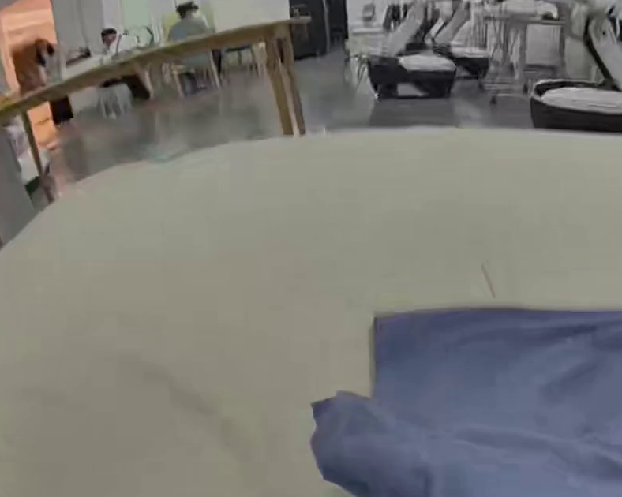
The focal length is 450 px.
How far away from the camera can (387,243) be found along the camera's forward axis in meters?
0.513

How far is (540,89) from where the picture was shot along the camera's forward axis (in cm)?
234.7

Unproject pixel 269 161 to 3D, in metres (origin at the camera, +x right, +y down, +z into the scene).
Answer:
(-0.084, -0.172, 0.889)

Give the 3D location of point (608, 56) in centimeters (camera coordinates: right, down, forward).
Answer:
(153.6, -118.9, 202.7)

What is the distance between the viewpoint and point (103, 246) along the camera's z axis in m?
0.677

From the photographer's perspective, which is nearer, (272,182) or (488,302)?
(488,302)

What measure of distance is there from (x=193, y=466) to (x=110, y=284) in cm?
34.2

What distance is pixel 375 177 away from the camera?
721 mm

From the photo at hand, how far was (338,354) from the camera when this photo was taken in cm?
35.6

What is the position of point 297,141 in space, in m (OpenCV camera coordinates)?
(-0.036, -0.238, 1.003)

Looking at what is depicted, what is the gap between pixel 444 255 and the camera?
47.0 centimetres

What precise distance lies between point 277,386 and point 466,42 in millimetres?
4987

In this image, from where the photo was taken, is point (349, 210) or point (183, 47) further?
point (183, 47)

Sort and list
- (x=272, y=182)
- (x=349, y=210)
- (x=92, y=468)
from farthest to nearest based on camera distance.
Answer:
(x=272, y=182) → (x=349, y=210) → (x=92, y=468)

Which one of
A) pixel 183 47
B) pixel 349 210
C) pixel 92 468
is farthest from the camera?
pixel 183 47

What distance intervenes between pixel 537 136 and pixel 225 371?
0.851 meters

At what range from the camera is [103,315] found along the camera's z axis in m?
0.491

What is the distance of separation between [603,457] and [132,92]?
686.1 cm

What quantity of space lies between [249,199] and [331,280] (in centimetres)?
30.5

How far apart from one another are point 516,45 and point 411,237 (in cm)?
385.9

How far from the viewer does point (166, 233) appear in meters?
0.662

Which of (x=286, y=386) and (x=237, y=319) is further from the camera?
(x=237, y=319)

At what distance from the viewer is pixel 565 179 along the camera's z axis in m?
0.651
